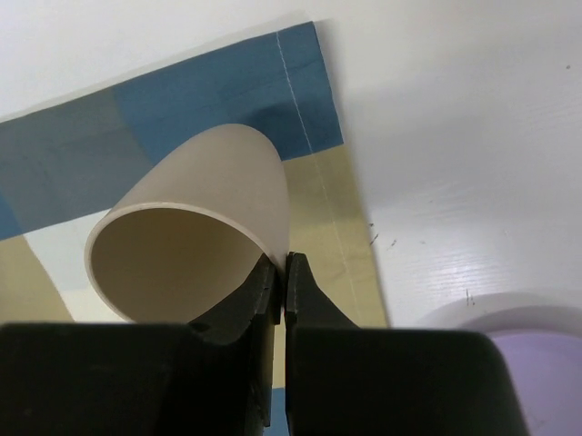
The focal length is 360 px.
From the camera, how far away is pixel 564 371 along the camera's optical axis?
0.278 meters

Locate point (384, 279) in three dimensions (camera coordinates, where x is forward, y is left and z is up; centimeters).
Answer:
(27.9, -6.6, -5.0)

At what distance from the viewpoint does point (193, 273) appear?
18.1 cm

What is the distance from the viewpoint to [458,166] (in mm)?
248

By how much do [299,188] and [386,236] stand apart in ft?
0.244

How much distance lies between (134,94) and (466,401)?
290mm

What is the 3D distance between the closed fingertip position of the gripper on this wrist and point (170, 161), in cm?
6.5

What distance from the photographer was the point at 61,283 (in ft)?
1.050

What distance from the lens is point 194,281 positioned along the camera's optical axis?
17.8cm

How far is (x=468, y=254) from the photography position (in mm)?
264

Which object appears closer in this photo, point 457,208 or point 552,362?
point 457,208

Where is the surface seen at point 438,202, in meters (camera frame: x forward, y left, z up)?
(0.256, -0.100, 0.010)

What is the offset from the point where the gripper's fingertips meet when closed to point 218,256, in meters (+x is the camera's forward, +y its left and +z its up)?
(0.045, 0.038, -0.003)

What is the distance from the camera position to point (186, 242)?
0.189 m

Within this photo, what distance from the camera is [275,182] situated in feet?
0.548

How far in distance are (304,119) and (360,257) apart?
11.2 cm

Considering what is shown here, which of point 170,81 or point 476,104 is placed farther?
point 170,81

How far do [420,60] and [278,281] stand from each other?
0.634 feet

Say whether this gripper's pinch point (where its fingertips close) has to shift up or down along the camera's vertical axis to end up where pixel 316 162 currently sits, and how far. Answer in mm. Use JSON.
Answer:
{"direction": "up", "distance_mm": 58}

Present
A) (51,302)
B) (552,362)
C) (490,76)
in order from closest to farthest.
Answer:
(490,76), (552,362), (51,302)

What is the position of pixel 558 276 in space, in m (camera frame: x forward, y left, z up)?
(0.260, -0.191, -0.045)

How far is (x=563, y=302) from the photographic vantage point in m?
0.265

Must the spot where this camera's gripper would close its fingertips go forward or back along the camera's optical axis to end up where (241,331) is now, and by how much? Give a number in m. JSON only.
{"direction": "back", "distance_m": 0.078}

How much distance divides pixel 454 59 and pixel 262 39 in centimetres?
12.7

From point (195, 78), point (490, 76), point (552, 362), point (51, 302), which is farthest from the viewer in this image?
point (51, 302)

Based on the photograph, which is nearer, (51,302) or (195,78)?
(195,78)

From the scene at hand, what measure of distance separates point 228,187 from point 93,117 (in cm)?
20.2
